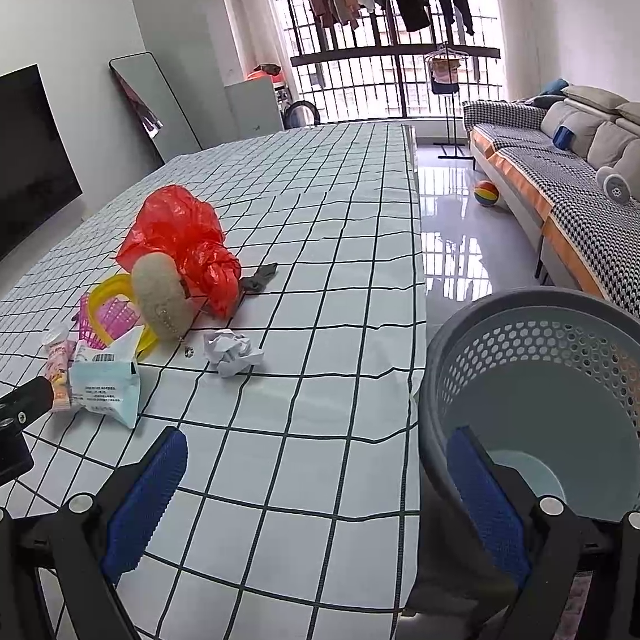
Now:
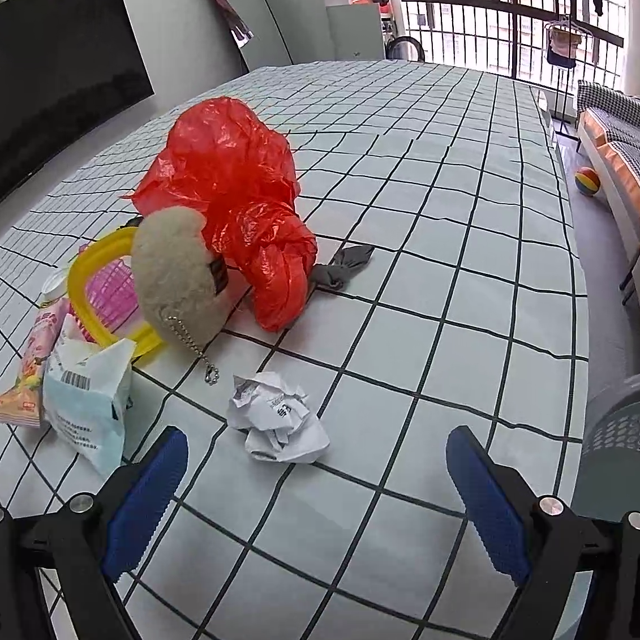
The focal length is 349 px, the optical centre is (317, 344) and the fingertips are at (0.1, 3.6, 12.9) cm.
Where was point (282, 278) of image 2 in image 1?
[222, 280]
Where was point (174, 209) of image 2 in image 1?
[154, 253]
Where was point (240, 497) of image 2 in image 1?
[218, 404]
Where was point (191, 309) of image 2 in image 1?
[173, 306]
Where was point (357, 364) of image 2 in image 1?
[276, 323]
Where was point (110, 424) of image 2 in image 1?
[129, 381]
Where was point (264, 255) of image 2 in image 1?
[211, 268]
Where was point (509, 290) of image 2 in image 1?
[368, 265]
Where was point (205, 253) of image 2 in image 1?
[177, 274]
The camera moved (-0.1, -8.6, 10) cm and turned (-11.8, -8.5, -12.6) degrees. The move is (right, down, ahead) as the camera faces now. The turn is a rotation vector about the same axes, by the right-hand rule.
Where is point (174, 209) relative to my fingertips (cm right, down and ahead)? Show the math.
Same point in image 1: (154, 253)
Lens distortion: too large to triangulate
Estimated depth ≈ 15.2 cm
Right of the camera ≈ -7.1 cm
Down from the camera ≈ -6.7 cm
Offset = (right, down, depth) - fingertips = (-7.1, -6.7, 15.2) - (0.1, 3.6, 12.9) = (-7.2, -10.3, 2.3) cm
If I closed now, would that point be between the fingertips? no
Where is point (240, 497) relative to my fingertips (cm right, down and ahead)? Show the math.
Same point in image 1: (218, 404)
Lens distortion: significant, but it mostly cancels in the depth
Without the rotation = (218, 404) rotated by (11.8, 8.5, 12.6) degrees = (270, 315)
Parallax in y = 315 - 497 = -182 px
Pixels from centre = 315 - 344 = -29 px
Depth = (focal length × move down - pixels from centre × move ahead) / parallax = (349 × (-8.6) - (-29) × 10) / (-182) = (-3001.4 - (-290)) / (-182) = -2711.4 / (-182) = 14.9 cm
Right of the camera ≈ -3.6 cm
Down from the camera ≈ 7.1 cm
Offset = (right, down, depth) - fingertips = (-3.6, 7.1, 14.9) - (0.1, 3.6, 12.9) = (-3.7, 3.5, 2.0) cm
If I closed now, would that point be between the fingertips? no
